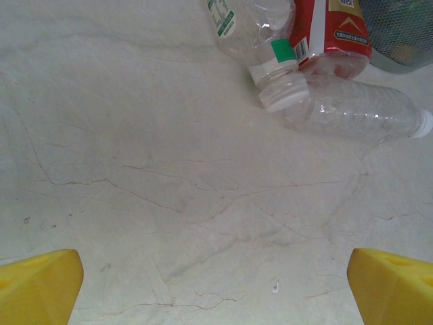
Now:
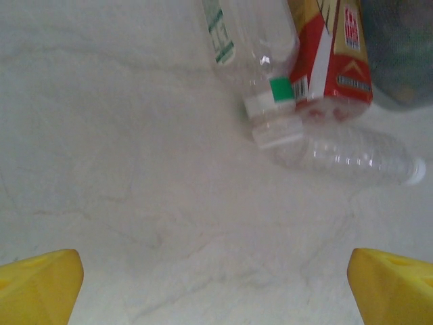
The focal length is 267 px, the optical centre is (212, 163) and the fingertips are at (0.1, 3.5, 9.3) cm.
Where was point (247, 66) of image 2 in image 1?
[248, 33]
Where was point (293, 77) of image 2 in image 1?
[293, 41]
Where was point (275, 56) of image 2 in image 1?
[274, 19]
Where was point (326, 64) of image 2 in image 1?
[323, 22]
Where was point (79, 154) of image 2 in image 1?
[101, 128]
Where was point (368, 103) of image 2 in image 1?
[368, 55]
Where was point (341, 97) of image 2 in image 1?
[341, 51]
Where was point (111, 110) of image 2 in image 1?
[126, 87]
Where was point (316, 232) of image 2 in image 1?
[333, 191]
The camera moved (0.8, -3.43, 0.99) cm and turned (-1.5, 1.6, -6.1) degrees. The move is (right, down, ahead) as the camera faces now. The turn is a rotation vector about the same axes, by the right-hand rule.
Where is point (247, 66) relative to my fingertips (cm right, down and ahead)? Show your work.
Same point in image 1: (248, 33)
Lens distortion: small
Without the rotation = (248, 33) rotated by (1.5, -1.6, 6.1) degrees = (255, 29)
Disparity in y = 29 - 66 = -37 px
Pixels from centre = 29 - 163 = -134 px
Depth = (focal length * move down - pixels from centre * move ahead) / disparity = (267 * (-3.43) - (-134) * 0.99) / (-37) = (-915.81 - (-132.66)) / (-37) = -783.15 / (-37) = 21.2 cm
Right of the camera = (x - centre x) * depth / focal length = (247 - 212) * 21.2 / 267 = 2.8 cm
Down from the camera = (y - centre y) * depth / focal length = (66 - 163) * 21.2 / 267 = -7.7 cm
From the fingertips = (right, down, depth) - fingertips = (2.8, -7.7, 21.2) - (0.1, 3.5, 9.3) = (2.7, -11.2, 11.9) cm
If I closed now, would that point be between the fingertips? no
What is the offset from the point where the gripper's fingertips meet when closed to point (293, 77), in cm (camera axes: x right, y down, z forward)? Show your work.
Same point in image 1: (293, 41)
Lens distortion: small
Without the rotation = (293, 41) rotated by (1.5, -1.6, 6.1) degrees = (299, 43)
Disparity in y = 43 - 77 = -34 px
Pixels from centre = 43 - 163 = -120 px
Depth = (focal length * move down - pixels from centre * move ahead) / disparity = (267 * (-3.43) - (-120) * 0.99) / (-34) = (-915.81 - (-118.8)) / (-34) = -797.01 / (-34) = 23.4 cm
Right of the camera = (x - centre x) * depth / focal length = (293 - 212) * 23.4 / 267 = 7.1 cm
Down from the camera = (y - centre y) * depth / focal length = (77 - 163) * 23.4 / 267 = -7.5 cm
From the fingertips = (right, down, depth) - fingertips = (7.1, -7.5, 23.4) - (0.1, 3.5, 9.3) = (7.0, -11.0, 14.1) cm
If I closed now, would that point be between the fingertips? no
